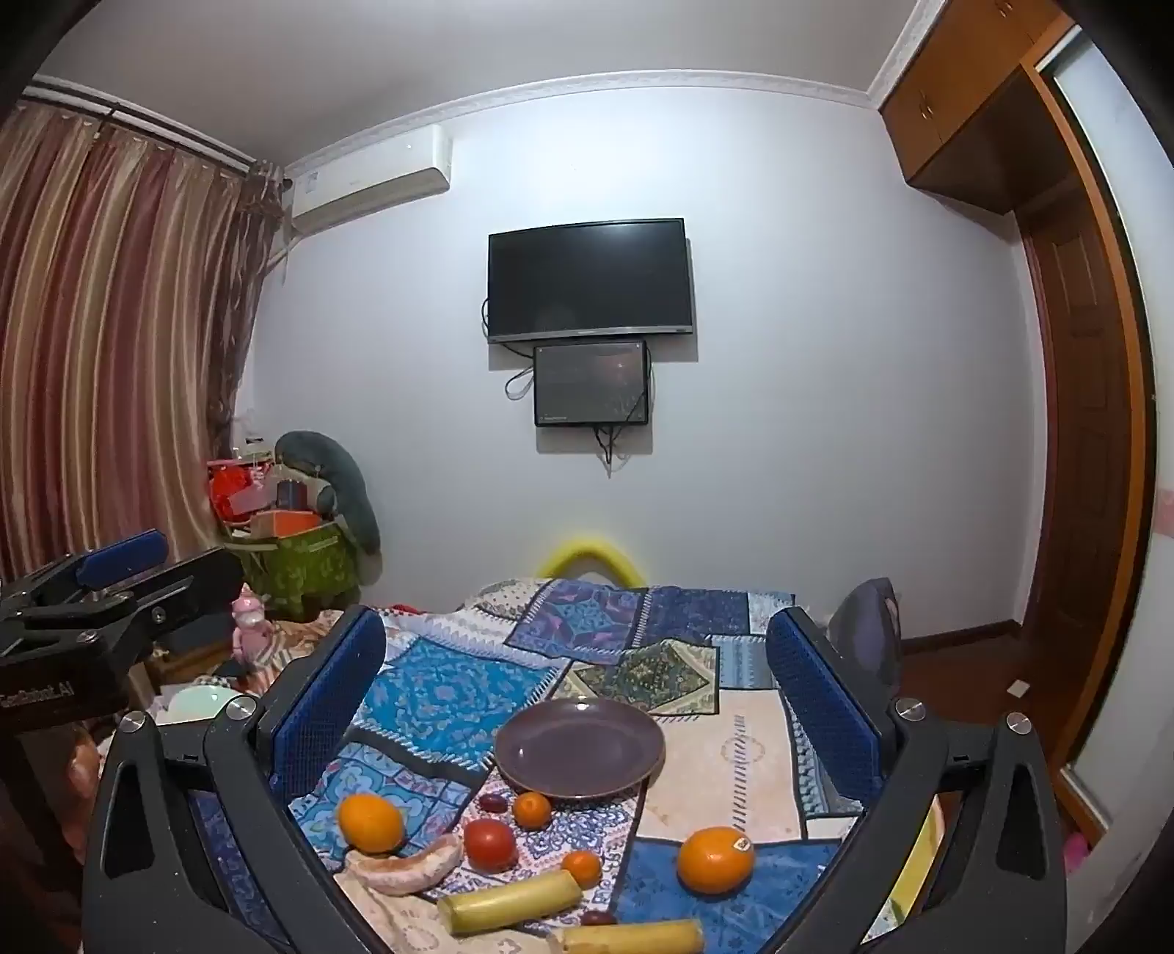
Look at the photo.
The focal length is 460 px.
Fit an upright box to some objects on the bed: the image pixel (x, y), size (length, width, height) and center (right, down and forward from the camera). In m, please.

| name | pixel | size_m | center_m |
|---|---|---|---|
| red tomato | [490, 845] | [0.045, 0.031, 0.038] | [-0.080, 0.322, 0.288] |
| orange fruit | [369, 822] | [0.062, 0.045, 0.040] | [-0.195, 0.320, 0.289] |

